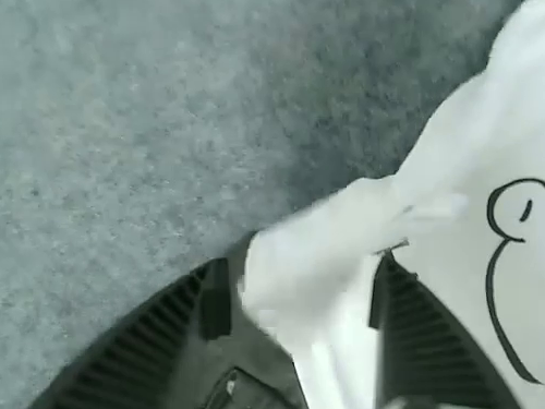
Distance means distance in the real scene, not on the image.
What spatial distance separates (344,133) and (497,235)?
77mm

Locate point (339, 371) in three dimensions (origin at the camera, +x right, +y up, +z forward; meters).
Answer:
(0.026, -0.066, 0.198)

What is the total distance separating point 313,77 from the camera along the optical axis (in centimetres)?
23.0

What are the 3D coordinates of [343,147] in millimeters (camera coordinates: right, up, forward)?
(33, 26, 227)

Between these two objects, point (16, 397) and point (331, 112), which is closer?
point (331, 112)

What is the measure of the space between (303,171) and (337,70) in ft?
0.163

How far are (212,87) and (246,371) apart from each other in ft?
0.444

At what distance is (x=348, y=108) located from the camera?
22.7 cm

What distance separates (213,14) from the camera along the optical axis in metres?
0.242

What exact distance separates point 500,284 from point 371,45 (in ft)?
0.386

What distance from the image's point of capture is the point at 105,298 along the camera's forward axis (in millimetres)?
251

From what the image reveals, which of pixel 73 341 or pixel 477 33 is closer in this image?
pixel 477 33

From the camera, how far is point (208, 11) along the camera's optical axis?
0.242 meters

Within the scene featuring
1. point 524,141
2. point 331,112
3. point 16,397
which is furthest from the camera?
point 16,397

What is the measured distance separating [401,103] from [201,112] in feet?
0.313

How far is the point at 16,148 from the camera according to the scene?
0.264 meters

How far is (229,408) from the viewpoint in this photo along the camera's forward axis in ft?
0.746

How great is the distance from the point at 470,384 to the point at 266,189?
0.157 metres

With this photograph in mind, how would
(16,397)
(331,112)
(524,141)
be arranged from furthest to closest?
1. (16,397)
2. (331,112)
3. (524,141)

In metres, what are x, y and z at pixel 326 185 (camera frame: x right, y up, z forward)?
(0.025, 0.009, 0.228)

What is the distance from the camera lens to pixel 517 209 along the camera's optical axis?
0.680 ft

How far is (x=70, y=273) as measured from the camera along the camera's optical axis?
25.6 centimetres

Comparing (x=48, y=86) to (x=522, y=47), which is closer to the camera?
(x=522, y=47)
